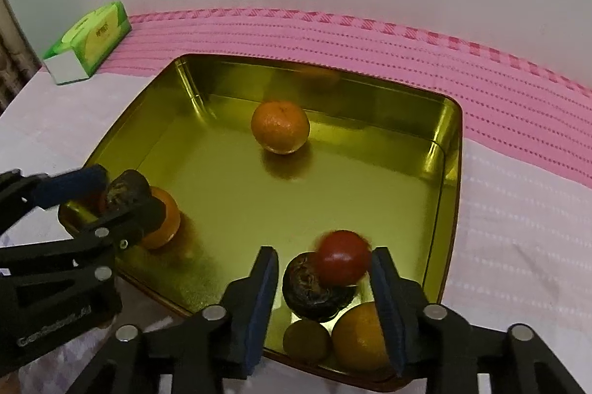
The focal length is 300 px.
Camera distance of the brown fruit near (307, 340)? Reply in plain English.
Answer: Roughly 13.3 cm from the viewpoint.
Camera distance of the dark fruit near (306, 286)? Reply in plain English.
Answer: Roughly 14.4 cm from the viewpoint.
Camera distance of the mandarin? Reply in plain English.
Answer: Roughly 19.8 cm from the viewpoint.
Camera distance of the blurred red fruit near (342, 257)? Reply in plain English.
Answer: Roughly 11.3 cm from the viewpoint.
Camera distance of the orange? Reply in plain English.
Answer: Roughly 12.3 cm from the viewpoint.
Camera distance of the green tissue box? Reply in plain English.
Answer: Roughly 30.0 cm from the viewpoint.
